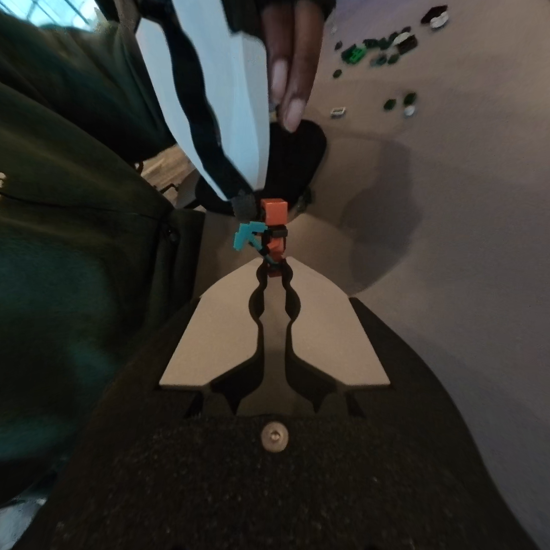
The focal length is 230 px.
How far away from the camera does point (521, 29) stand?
0.181m

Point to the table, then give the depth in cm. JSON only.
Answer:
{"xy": [446, 208], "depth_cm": 15.9}

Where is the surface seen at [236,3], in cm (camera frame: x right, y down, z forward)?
(-1.3, -9.3, 7.9)

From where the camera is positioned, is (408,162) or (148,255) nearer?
(408,162)

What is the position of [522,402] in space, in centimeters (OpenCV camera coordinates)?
(11.6, 6.0, 10.8)

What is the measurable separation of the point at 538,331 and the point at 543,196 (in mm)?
80

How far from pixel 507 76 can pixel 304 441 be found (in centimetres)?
27.7

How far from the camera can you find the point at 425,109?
0.199 meters

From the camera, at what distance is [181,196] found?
1.614 ft

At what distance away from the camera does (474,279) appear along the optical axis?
136 mm

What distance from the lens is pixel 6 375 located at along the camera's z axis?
0.155 meters

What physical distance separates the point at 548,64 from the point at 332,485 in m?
0.284

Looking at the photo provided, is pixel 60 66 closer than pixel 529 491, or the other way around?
pixel 529 491

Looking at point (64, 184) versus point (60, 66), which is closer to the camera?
point (64, 184)

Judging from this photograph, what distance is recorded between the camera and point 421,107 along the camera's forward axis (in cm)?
20.2

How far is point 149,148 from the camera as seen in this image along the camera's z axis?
1.098ft

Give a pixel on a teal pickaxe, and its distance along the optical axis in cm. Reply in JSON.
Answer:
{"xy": [247, 235], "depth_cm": 11.6}

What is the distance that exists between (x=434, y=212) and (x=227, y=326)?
0.164 m

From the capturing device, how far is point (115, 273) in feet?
0.692
